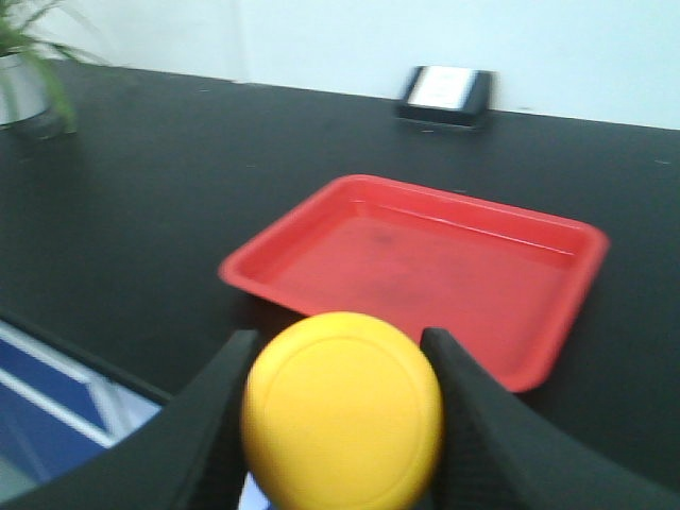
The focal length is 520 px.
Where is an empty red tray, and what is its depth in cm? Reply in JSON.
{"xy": [425, 267], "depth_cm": 56.8}
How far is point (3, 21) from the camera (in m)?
0.988
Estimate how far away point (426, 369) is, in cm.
9.7
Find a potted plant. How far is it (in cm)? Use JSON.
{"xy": [21, 64], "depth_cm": 103.8}
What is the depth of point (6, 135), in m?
1.050
